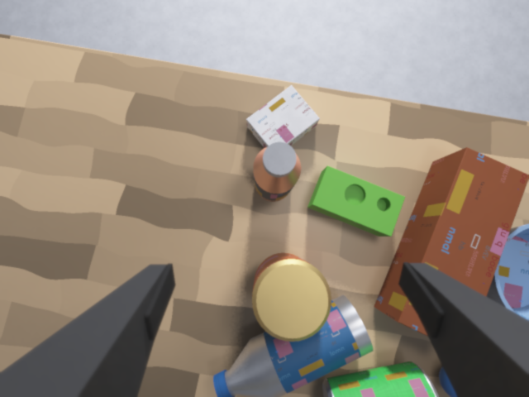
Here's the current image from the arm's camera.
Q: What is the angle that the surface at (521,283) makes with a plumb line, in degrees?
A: 90 deg
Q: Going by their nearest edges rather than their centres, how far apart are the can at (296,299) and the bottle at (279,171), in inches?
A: 3 in
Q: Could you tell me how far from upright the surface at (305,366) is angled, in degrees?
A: 80 deg
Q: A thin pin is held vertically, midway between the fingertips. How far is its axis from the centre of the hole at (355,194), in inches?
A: 5 in
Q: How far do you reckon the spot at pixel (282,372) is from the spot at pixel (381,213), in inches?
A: 8 in
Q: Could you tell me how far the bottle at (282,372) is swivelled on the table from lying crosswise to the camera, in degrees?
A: 24 deg
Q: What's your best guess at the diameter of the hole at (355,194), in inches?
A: 1 in
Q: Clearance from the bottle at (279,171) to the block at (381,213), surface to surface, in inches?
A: 1 in
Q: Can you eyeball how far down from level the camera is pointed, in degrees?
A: 83 deg
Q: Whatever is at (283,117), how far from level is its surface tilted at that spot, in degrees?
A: 0 deg
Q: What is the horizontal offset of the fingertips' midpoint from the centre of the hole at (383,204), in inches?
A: 6 in
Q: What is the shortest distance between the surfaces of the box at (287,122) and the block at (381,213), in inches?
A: 2 in
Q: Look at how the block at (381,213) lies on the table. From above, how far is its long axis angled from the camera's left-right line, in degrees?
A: 22 deg
